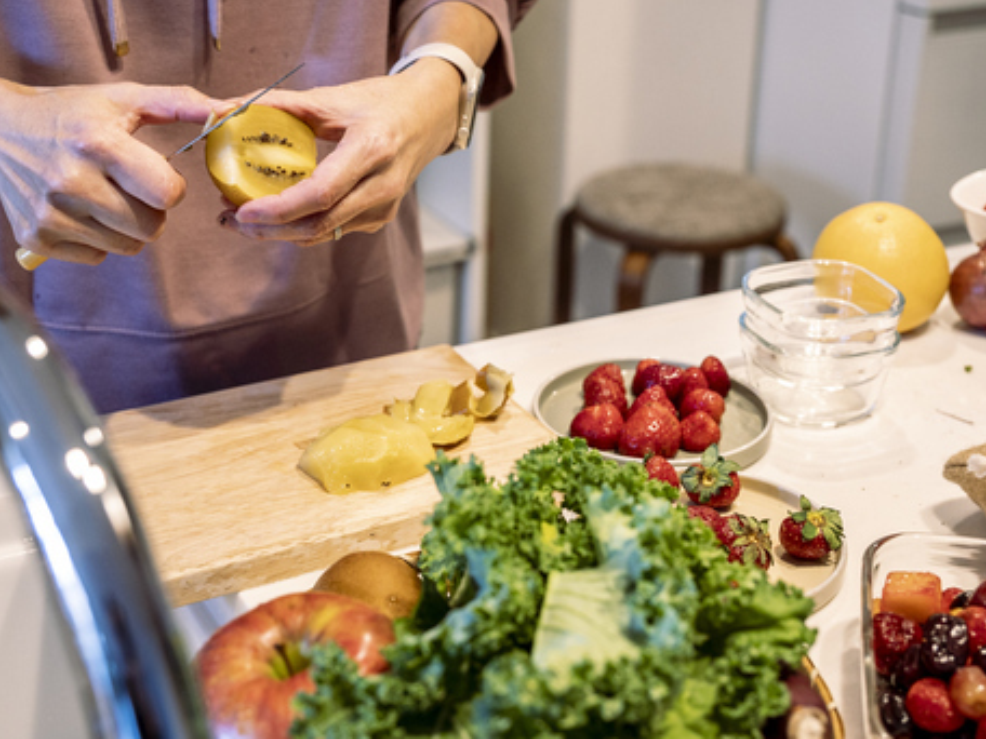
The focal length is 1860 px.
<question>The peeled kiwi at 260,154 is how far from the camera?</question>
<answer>approximately 109.2 centimetres</answer>
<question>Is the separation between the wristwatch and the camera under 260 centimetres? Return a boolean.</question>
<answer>true</answer>
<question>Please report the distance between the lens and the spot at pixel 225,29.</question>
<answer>approximately 119.4 centimetres</answer>
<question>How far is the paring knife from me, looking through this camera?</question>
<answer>approximately 106.3 centimetres</answer>
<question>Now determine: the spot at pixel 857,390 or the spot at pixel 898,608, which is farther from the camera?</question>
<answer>the spot at pixel 857,390</answer>
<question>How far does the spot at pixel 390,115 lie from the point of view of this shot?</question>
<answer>approximately 110.4 centimetres</answer>
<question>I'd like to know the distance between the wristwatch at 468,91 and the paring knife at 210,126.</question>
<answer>approximately 20.1 centimetres</answer>
